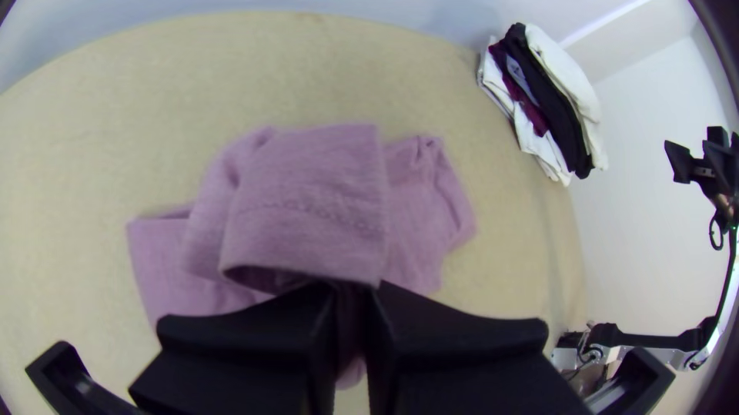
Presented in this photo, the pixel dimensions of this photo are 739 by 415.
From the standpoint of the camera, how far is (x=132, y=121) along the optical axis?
0.168 metres

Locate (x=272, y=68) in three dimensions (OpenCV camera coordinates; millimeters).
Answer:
(-82, -150, 240)

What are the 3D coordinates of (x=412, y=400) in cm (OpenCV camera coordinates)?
(1.0, 3.0, 3.4)

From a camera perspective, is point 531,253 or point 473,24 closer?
point 531,253

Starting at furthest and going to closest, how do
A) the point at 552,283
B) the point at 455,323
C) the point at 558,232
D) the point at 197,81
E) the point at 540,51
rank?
the point at 558,232
the point at 552,283
the point at 540,51
the point at 197,81
the point at 455,323

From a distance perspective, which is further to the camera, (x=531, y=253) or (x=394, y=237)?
(x=531, y=253)

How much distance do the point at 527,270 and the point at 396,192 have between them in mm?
292

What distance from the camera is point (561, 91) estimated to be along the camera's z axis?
1.062ft

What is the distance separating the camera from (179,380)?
0.104ft

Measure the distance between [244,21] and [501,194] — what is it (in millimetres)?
427

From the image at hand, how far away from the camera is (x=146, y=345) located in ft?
0.462

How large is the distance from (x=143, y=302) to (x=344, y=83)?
291mm

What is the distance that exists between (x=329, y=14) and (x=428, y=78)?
0.568 ft

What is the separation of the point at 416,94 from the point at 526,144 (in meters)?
0.261

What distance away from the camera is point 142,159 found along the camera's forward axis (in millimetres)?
170

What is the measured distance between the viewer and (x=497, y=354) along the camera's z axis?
0.038m

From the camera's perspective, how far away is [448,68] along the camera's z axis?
381 millimetres

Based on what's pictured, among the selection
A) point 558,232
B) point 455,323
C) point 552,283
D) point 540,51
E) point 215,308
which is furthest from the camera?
point 558,232

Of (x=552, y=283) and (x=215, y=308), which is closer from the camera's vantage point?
(x=215, y=308)

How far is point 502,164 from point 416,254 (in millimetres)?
262

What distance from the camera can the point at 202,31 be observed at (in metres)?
0.212

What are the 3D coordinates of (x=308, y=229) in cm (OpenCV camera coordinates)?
(-1.5, 0.6, 9.3)

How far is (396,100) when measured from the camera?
0.995 feet
